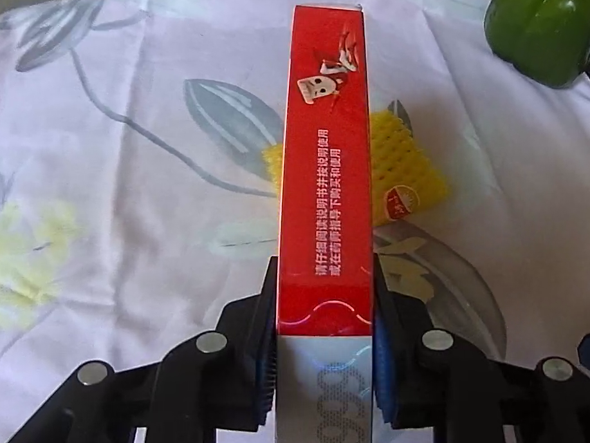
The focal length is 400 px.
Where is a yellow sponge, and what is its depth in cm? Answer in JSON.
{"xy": [405, 180], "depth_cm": 18.6}
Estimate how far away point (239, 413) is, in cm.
6.6
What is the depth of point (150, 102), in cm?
20.9
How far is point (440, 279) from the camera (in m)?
0.173
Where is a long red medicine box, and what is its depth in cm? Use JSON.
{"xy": [326, 302], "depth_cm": 9.1}
